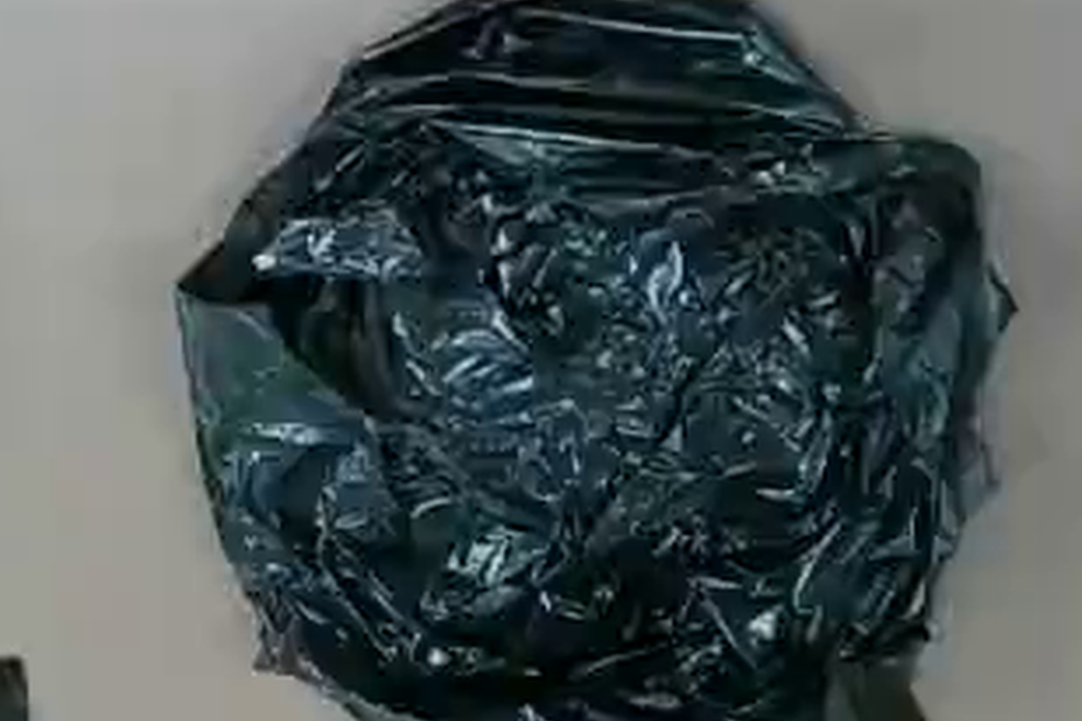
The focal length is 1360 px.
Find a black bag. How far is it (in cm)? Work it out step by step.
Pixel: (593, 341)
Edges: (281, 164), (923, 638)
Size in pixels = sqrt((923 - 281)**2 + (638 - 164)**2) = 798 px
Physical size ~ 32.9 cm
Depth = focal length * physical size / size in pixels = 1360 * 32.9 / 798 = 56.1 cm
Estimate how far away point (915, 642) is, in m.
0.562
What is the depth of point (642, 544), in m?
0.601
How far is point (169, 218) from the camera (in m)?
0.583
